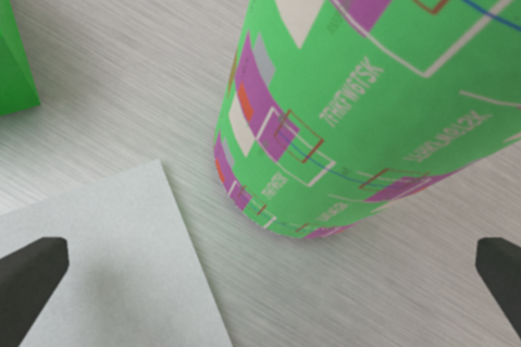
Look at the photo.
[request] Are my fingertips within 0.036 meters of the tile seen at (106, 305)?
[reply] no
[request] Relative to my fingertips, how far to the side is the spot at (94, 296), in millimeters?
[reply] About 46 millimeters left.
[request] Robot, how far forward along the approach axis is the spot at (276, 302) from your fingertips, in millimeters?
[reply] Looks like 17 millimeters.
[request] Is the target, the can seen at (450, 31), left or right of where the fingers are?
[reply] Hmm, right.
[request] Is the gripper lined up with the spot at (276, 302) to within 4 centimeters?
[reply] yes
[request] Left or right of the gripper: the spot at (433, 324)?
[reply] Hmm, right.
